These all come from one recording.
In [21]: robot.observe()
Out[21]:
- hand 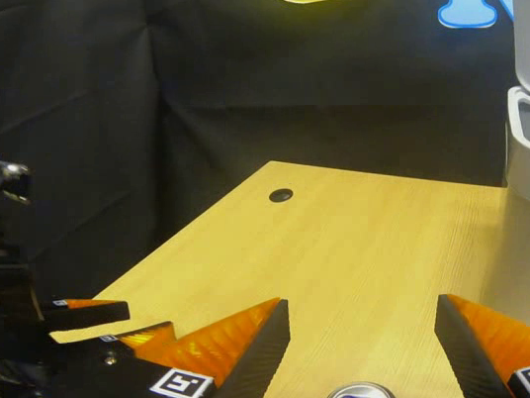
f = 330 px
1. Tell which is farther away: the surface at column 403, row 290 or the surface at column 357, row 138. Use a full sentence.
Of the surface at column 403, row 290 and the surface at column 357, row 138, the more remote from the camera is the surface at column 357, row 138.
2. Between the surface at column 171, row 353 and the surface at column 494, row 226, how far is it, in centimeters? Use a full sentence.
A string stretched from the surface at column 494, row 226 to the surface at column 171, row 353 would measure 50.2 centimeters.
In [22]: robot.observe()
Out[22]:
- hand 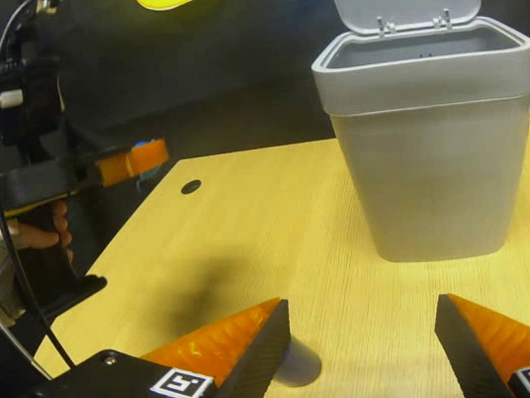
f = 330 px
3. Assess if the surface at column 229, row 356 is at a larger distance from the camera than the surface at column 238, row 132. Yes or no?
no
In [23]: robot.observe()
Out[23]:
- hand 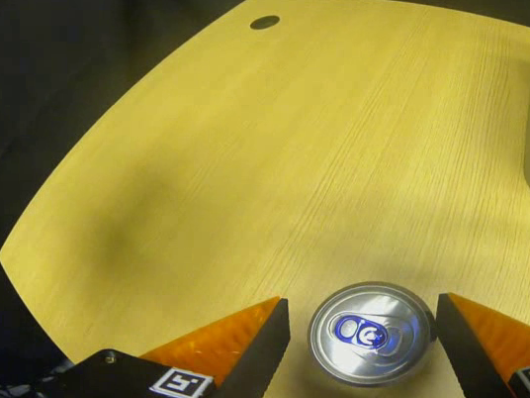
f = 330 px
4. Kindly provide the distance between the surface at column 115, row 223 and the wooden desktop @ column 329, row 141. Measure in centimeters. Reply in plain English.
Straight-line distance, the surface at column 115, row 223 to the wooden desktop @ column 329, row 141: 25.0 centimeters.
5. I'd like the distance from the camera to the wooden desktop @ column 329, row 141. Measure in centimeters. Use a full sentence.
From where the picture was taken, the wooden desktop @ column 329, row 141 is about 28.4 centimeters away.
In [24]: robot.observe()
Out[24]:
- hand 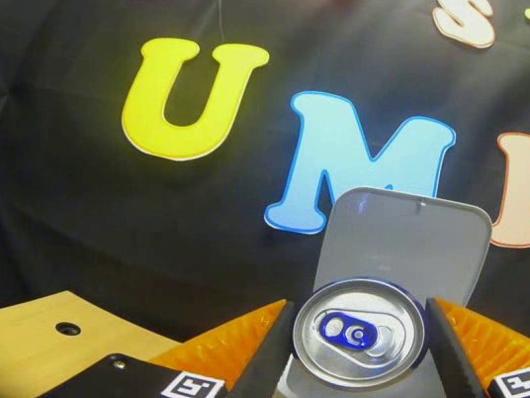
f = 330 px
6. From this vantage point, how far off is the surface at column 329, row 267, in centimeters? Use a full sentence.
From the viewpoint of this photo, the surface at column 329, row 267 is 32.1 centimeters away.
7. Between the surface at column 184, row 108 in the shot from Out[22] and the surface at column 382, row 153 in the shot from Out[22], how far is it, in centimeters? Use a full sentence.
Taking depth into account, the surface at column 382, row 153 in the shot from Out[22] and the surface at column 184, row 108 in the shot from Out[22] are 59.8 centimeters apart.
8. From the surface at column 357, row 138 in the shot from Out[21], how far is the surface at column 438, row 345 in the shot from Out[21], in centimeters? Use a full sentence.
The vector from the surface at column 357, row 138 in the shot from Out[21] to the surface at column 438, row 345 in the shot from Out[21] has a length of 48.1 centimeters.
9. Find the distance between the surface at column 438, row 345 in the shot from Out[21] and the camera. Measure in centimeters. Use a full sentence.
The surface at column 438, row 345 in the shot from Out[21] is at a depth of 28.9 centimeters.
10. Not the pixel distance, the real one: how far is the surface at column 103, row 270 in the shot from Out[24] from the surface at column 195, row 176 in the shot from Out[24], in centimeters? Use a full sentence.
Taking depth into account, the surface at column 103, row 270 in the shot from Out[24] and the surface at column 195, row 176 in the shot from Out[24] are 32.6 centimeters apart.
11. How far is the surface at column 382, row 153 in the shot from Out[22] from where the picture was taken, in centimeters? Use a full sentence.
The z-distance from the camera to the surface at column 382, row 153 in the shot from Out[22] is 25.8 centimeters.
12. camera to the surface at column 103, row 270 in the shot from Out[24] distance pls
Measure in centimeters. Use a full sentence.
The range from the camera to the surface at column 103, row 270 in the shot from Out[24] is 61.6 centimeters.
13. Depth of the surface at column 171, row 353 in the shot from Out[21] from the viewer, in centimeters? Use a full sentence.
The surface at column 171, row 353 in the shot from Out[21] sits 10.6 centimeters from the camera.
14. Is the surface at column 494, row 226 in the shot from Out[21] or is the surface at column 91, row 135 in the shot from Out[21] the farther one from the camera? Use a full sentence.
Between the surface at column 91, row 135 in the shot from Out[21] and the surface at column 494, row 226 in the shot from Out[21], the one that lies farther from the camera is the surface at column 91, row 135 in the shot from Out[21].
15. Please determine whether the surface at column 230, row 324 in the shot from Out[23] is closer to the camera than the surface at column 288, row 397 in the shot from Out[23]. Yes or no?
yes
